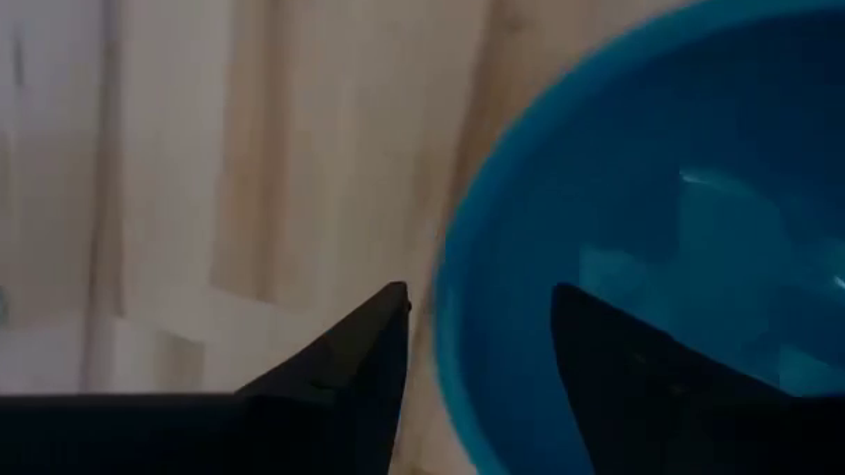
(1) You're looking through the wrist camera. How would you move to aim straight at the blue bowl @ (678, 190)? (Unit: cm) Roughly is fine. Use a full sentence.
Solution: The alignment correction needed for the blue bowl in the end effector's frame is 7 centimeters to the right and 2 centimeters up.
(2) What's the remaining forward stroke to the blue bowl? (Unit: cm) Roughly is fine. Use a full sentence.
Solution: Projected onto the approach axis, the distance from the fingertips to the blue bowl comes to 5 centimeters.
